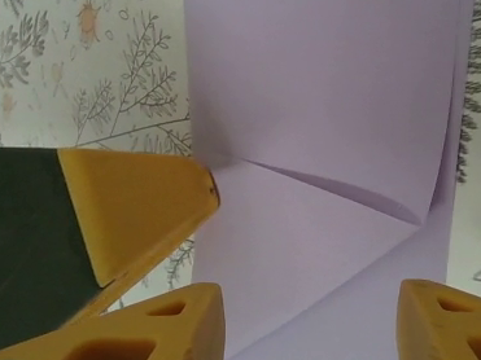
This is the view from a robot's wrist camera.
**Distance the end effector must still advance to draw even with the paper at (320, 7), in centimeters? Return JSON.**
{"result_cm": 6.0}

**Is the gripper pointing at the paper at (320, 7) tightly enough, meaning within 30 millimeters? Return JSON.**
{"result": false}

